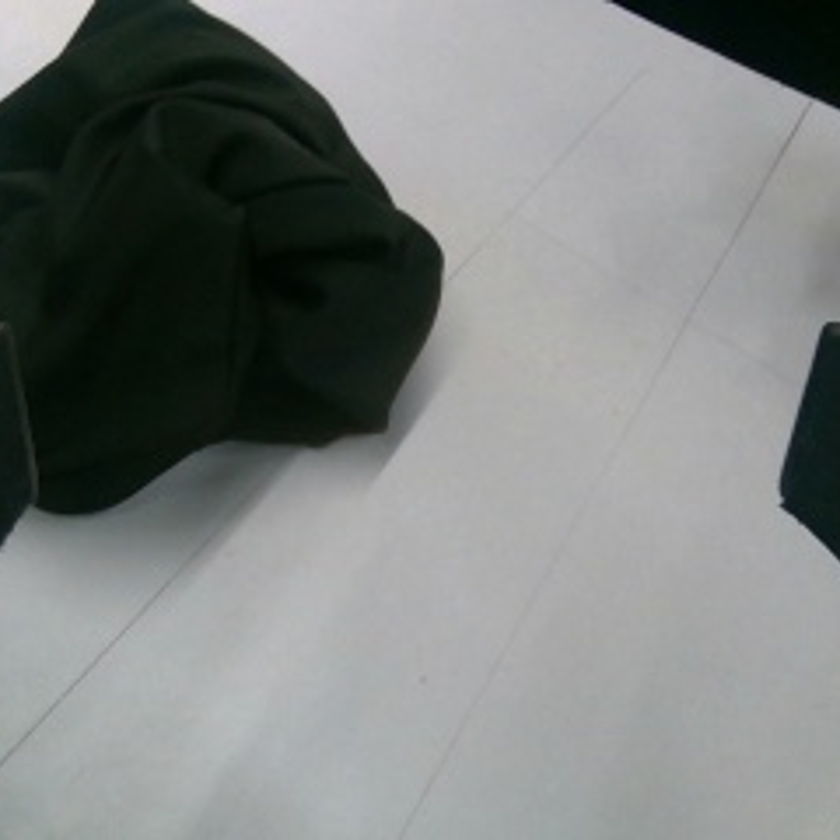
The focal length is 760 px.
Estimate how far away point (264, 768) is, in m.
0.20
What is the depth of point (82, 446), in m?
0.20
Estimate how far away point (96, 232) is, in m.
0.20
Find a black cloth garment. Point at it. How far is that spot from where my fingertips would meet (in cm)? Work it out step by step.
Where the fingertips would meet: at (394, 387), depth: about 10.8 cm
Black cloth garment: at (194, 253), depth: about 19.5 cm
Forward = object depth - fingertip depth = 19.5 - 10.8 = 8.7 cm
Right of the fingertips: about -4.8 cm
Down from the fingertips: about -3.8 cm
Total distance = sqrt(forward^2 + right^2 + down^2) = sqrt(8.7^2 + (-4.8)^2 + (-3.8)^2) = 10.6 cm
